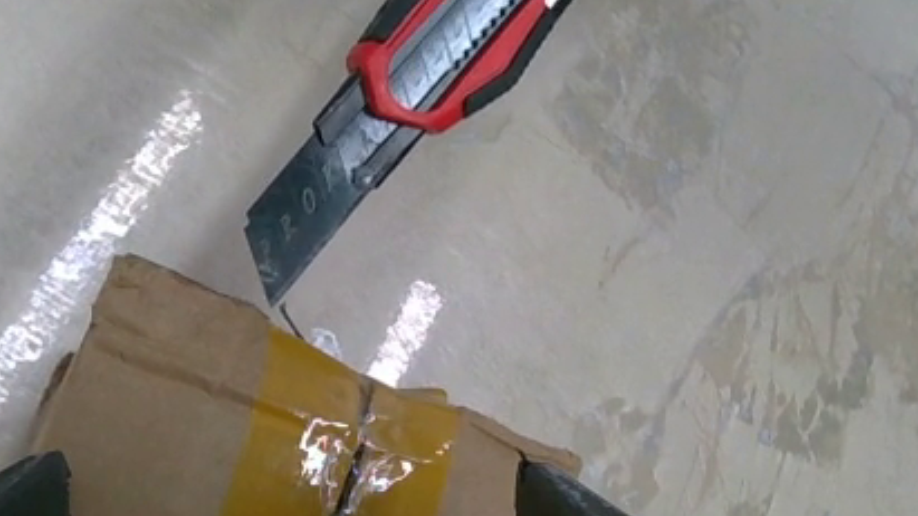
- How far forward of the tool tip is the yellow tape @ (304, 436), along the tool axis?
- 1.7 cm
